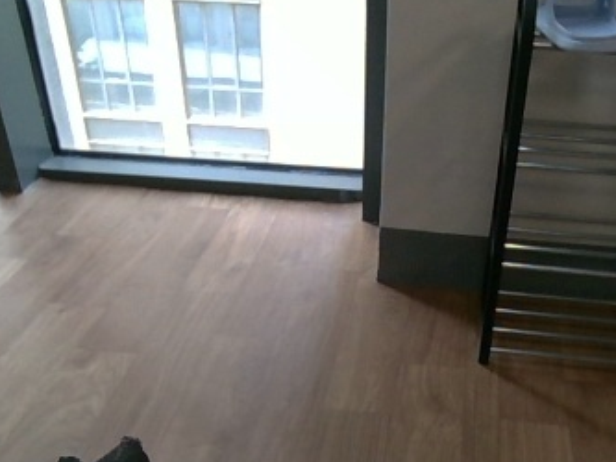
camera to the point at <283, 231> distance pls
(Unit: m) Format: JSON Answer: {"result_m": 1.46}
Estimate the real-world distance between the point at <23, 34> and the point at <197, 111>. (Unit: m) Format: JSON Answer: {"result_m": 0.37}
Determine whether the point at <367, 204> is positioned at a distance of less than 0.6 m from the camera. Format: JSON Answer: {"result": false}
Depth of the point at <32, 145> from the viewer? (Unit: m) Format: JSON Answer: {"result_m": 1.66}
How much farther off is the point at <197, 111> than the point at <394, 220>? (Unit: m) Format: JSON Answer: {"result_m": 0.50}
